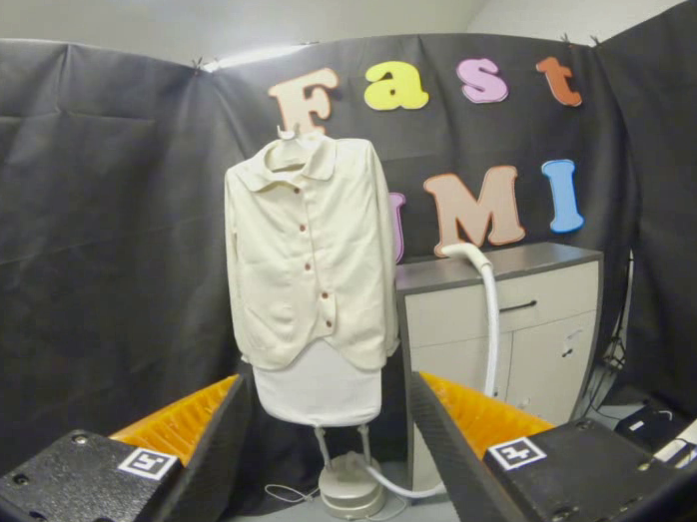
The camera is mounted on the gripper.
Could you tell me whether the collared cloth jacket would fit into a gap 20 inches wide? Answer yes or no.
yes
What's the distance to the collared cloth jacket from the camera position? Round it. Write numbers in words.
thirty inches
